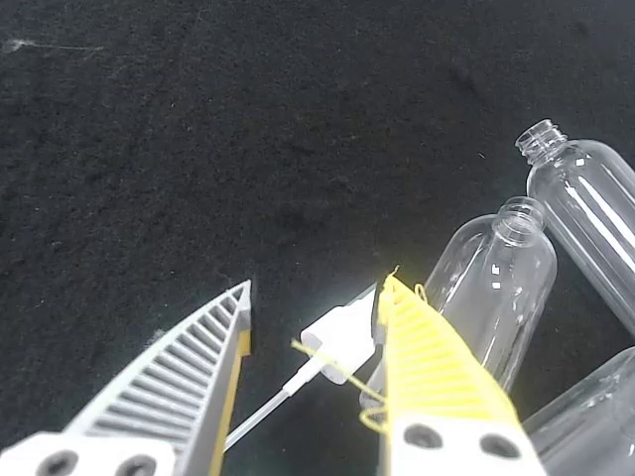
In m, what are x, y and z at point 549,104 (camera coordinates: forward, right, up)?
(0.265, 0.143, 0.075)

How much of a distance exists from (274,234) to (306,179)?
0.112 ft

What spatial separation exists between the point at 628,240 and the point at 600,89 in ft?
0.443

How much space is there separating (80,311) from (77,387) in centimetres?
2.8

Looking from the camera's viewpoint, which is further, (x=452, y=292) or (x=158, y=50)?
(x=158, y=50)

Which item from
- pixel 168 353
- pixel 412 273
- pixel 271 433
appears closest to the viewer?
pixel 168 353

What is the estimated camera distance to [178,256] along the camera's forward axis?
189 mm

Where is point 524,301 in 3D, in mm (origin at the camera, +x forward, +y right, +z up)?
(174, 84, -27)

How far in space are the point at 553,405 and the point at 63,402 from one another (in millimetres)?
179

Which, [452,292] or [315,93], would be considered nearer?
[452,292]

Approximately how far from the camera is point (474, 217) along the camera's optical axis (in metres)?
0.221

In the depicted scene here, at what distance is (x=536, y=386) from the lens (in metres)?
0.185

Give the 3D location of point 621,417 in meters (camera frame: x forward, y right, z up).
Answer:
(0.158, 0.112, -0.066)

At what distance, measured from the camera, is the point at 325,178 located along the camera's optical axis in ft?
0.717

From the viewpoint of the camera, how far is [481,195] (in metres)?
0.229

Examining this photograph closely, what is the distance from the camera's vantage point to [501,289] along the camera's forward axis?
0.568 feet

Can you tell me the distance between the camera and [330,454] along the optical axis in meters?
0.163

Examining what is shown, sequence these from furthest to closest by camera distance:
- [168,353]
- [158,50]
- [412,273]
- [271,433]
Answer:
[158,50], [412,273], [271,433], [168,353]

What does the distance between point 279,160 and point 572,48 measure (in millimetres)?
221

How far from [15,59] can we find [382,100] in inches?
7.57

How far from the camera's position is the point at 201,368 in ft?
0.295

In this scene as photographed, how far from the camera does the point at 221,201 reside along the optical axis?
8.07 inches
